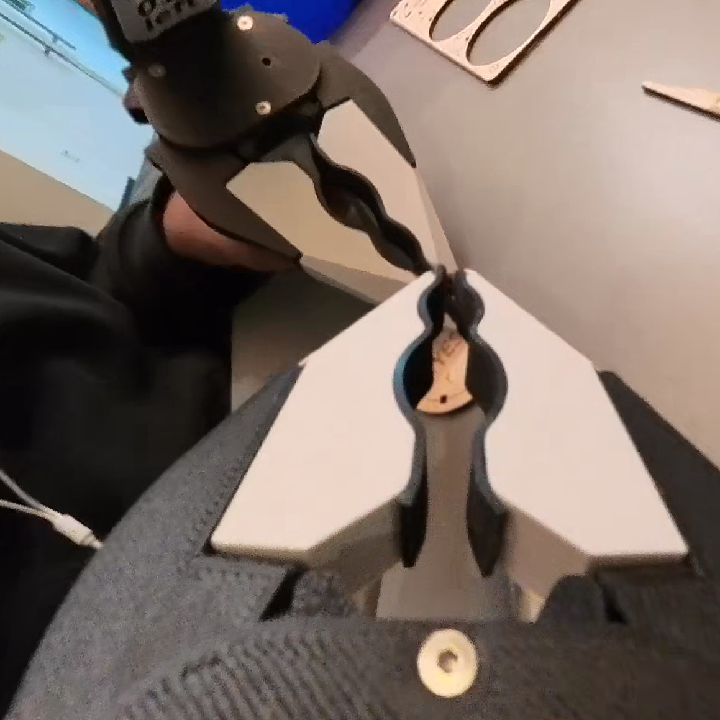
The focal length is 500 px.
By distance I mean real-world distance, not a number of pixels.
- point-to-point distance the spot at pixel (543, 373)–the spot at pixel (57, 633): 3 in.
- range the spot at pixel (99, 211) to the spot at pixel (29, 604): 172 in.
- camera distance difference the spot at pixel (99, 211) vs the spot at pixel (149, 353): 145 in.
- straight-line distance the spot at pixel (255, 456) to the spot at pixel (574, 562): 2 in.
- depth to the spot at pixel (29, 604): 9 in.
